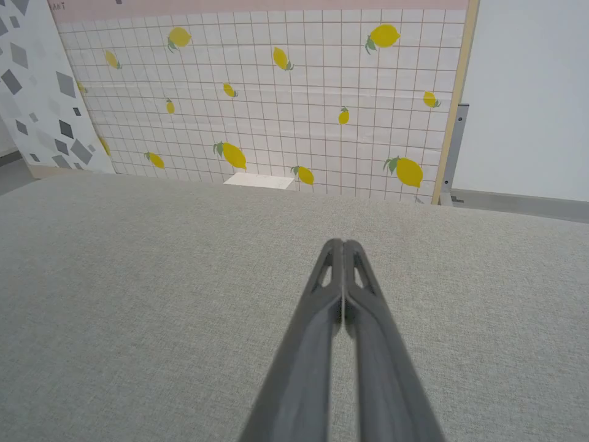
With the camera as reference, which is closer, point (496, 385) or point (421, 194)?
point (496, 385)

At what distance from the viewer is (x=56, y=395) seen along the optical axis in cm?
23.7

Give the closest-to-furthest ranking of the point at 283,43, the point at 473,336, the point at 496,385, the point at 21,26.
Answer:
the point at 496,385, the point at 473,336, the point at 283,43, the point at 21,26

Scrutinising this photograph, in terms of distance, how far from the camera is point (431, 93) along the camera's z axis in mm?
757

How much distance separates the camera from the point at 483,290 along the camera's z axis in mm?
272

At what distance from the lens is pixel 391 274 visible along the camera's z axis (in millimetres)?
301

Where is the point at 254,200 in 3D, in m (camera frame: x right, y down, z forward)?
(-0.057, -0.030, 0.459)

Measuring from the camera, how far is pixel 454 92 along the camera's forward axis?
735 mm

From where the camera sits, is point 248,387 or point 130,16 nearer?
point 248,387

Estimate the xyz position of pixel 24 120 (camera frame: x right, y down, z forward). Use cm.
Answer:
(-113.9, -42.5, 137.8)

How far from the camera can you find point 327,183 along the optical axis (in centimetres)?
101.2

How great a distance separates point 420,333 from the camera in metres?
0.240

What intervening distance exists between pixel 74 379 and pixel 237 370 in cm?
12.4

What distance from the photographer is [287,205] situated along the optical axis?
43.9 cm

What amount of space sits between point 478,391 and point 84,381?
0.289 meters

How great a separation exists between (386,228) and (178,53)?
0.905 metres

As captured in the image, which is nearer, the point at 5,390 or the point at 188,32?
the point at 5,390

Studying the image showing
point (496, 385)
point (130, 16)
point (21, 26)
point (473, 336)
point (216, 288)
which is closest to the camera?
point (496, 385)

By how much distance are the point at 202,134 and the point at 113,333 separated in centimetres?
91.5

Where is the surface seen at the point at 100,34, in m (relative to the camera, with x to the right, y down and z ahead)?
(-0.615, -0.593, 1.015)

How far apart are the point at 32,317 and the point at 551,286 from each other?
1.615 ft

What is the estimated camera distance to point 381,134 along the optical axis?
0.861 metres

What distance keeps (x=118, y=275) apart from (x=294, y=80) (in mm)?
731
